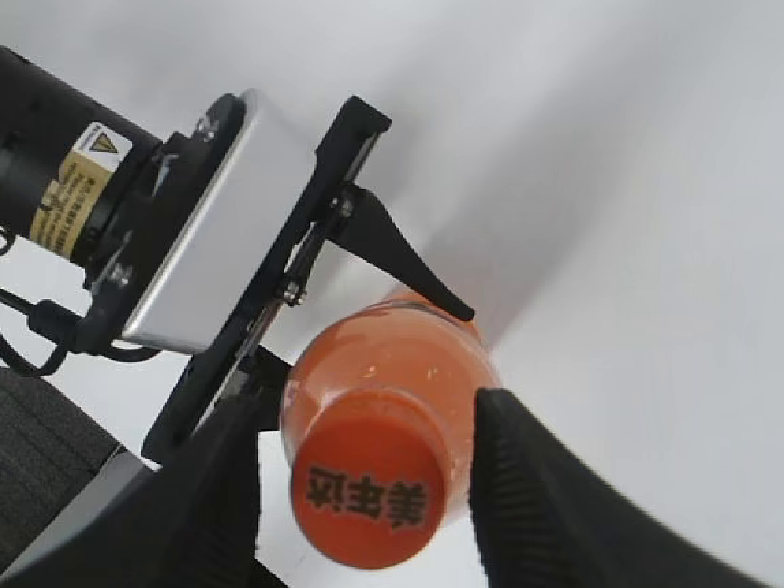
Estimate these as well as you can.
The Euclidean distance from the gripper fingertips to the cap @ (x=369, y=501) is 1.0 centimeters.
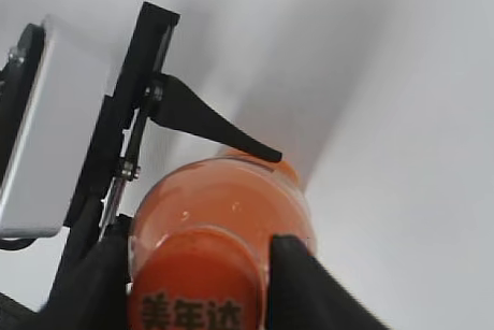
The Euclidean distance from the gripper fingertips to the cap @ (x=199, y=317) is 1.2 centimeters.
